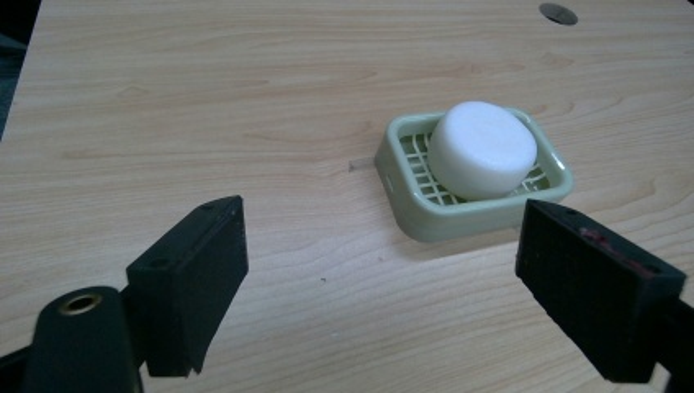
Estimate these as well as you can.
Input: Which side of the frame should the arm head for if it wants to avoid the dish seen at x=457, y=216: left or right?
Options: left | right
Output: left
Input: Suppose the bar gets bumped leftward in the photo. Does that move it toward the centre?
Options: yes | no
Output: yes
